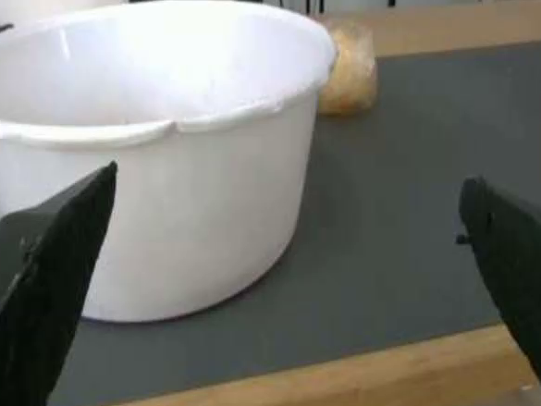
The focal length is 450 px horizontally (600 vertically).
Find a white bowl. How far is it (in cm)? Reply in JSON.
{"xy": [141, 136], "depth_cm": 18.1}
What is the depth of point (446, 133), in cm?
40.6
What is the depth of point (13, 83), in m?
0.306
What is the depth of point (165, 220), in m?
0.206
